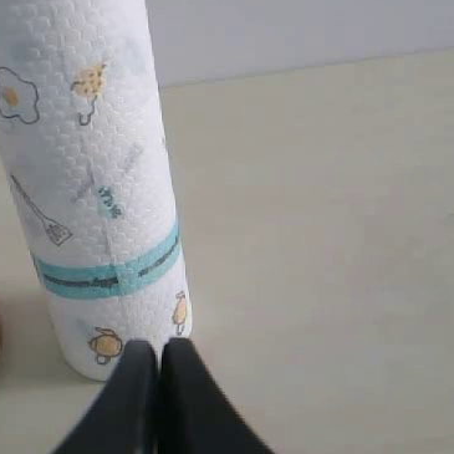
Relative to the jaws, the side-to-side position of the paper towel roll at 50,18 is 4.1 cm left.
For pointing at the paper towel roll at 50,18, the required shift in the wrist image is up.
The distance between the lens and the paper towel roll at 50,18 is 23.5 cm.
